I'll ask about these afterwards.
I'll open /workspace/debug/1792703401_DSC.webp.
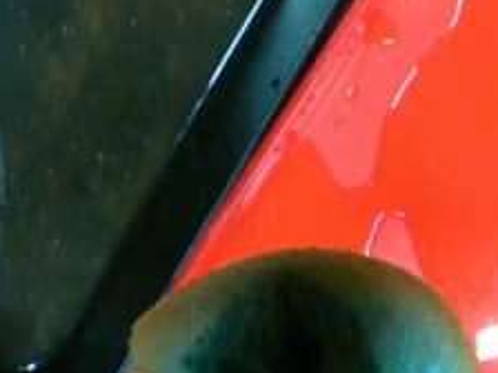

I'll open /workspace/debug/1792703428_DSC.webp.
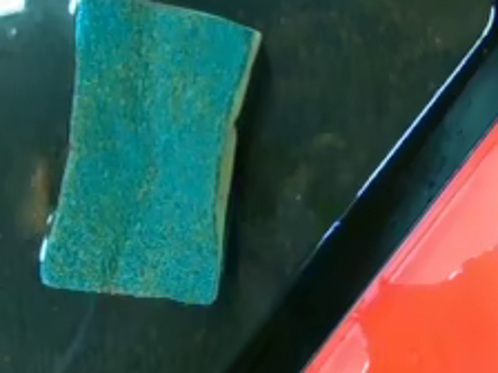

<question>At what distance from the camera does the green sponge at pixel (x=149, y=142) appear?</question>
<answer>22.7 cm</answer>
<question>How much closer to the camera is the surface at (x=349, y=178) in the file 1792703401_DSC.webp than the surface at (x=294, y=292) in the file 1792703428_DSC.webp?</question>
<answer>3.8 cm</answer>
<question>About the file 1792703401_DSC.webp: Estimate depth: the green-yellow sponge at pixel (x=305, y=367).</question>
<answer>7.5 cm</answer>
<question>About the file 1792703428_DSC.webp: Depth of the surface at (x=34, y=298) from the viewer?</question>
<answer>25.8 cm</answer>
